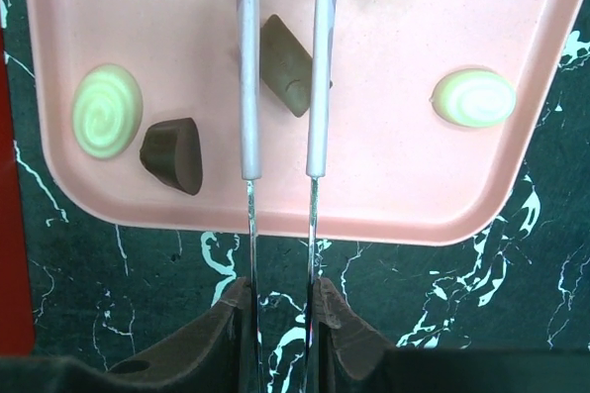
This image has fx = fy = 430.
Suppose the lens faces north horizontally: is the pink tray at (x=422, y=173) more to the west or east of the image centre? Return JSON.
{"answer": "east"}
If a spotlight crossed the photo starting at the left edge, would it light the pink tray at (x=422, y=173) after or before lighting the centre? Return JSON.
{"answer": "after"}
